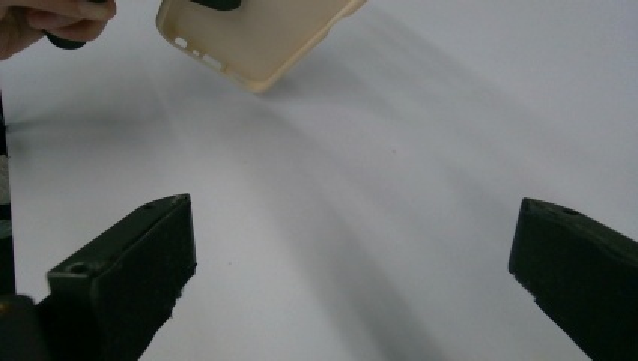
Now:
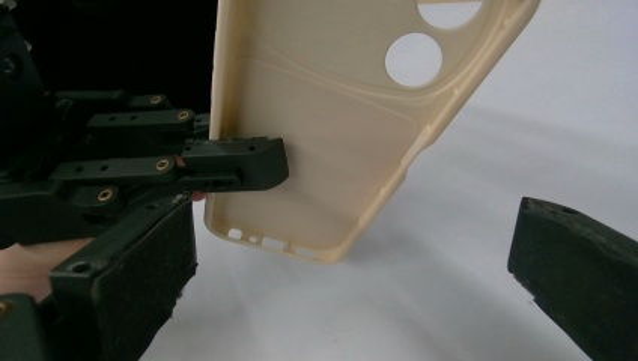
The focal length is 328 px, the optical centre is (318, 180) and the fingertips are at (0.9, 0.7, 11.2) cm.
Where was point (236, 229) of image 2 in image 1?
[183, 39]
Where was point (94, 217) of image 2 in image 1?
out of view
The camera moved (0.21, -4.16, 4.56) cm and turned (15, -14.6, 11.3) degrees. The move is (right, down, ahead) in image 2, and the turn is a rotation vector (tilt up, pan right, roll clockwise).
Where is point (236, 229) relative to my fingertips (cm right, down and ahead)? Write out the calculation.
In image 1: (183, 39)
Lens distortion: small
With the camera's turn undone = (183, 39) rotated by (-15, 14.6, -11.3) degrees = (265, 156)
Shift in y = 156 - 229 = -73 px
Pixels from centre = 156 - 180 = -24 px
Depth = (focal length * move down - pixels from centre * move ahead) / shift = (328 * (-4.16) - (-24) * 4.56) / (-73) = (-1364.48 - (-109.44)) / (-73) = -1255.04 / (-73) = 17.2 cm
Right of the camera = (x - centre x) * depth / focal length = (236 - 318) * 17.2 / 328 = -4.3 cm
Down from the camera = (y - centre y) * depth / focal length = (229 - 180) * 17.2 / 328 = 2.6 cm
Offset = (right, down, depth) - fingertips = (-4.3, 2.6, 17.2) - (0.9, 0.7, 11.2) = (-5.2, 1.9, 6.0) cm
Is that point where the fingertips would close? no
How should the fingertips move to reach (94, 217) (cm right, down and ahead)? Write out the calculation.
In image 1: out of view, so can't triangulate
Estimated depth ≈ 12.4 cm
Right of the camera = (x - centre x) * depth / focal length = (94 - 318) * 12.4 / 328 = -8.5 cm
Down from the camera = (y - centre y) * depth / focal length = (217 - 180) * 12.4 / 328 = 1.4 cm
Offset = (right, down, depth) - fingertips = (-8.5, 1.4, 12.4) - (0.9, 0.7, 11.2) = (-9.4, 0.7, 1.2) cm
Is that point where the fingertips would close? no
